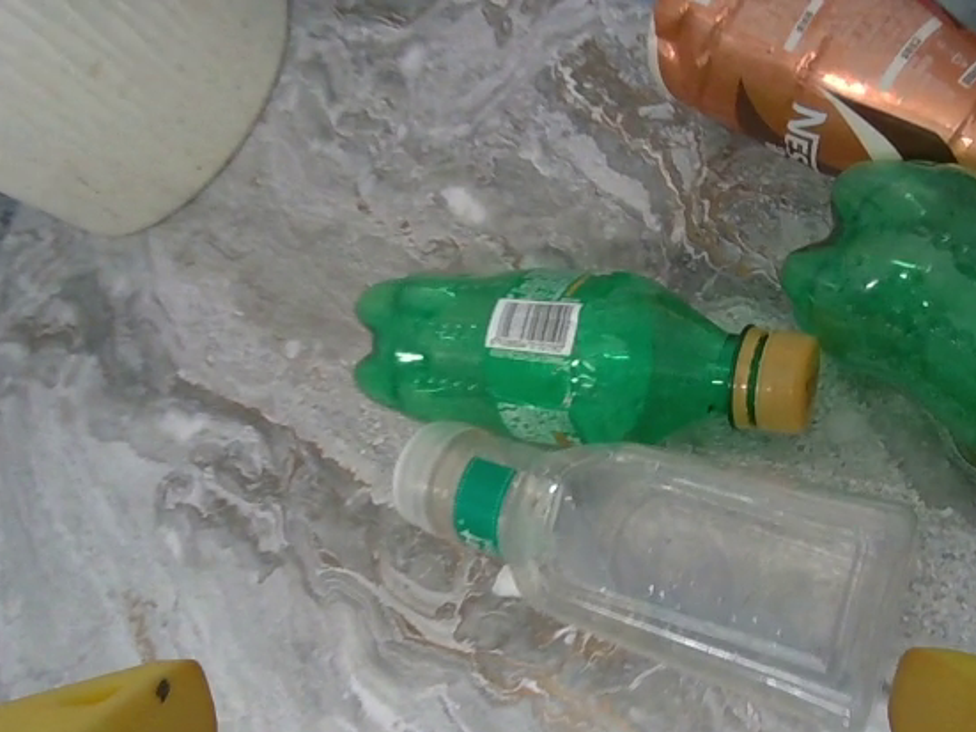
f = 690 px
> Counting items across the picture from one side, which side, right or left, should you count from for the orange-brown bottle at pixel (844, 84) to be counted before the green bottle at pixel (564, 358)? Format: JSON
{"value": "right"}
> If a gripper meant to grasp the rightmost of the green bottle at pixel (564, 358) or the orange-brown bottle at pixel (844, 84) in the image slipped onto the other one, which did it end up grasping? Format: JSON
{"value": "the green bottle"}
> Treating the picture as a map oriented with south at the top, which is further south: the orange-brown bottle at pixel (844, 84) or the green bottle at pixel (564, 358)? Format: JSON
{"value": "the orange-brown bottle"}
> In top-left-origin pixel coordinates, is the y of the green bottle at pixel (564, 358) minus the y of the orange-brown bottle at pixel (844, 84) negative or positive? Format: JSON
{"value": "positive"}
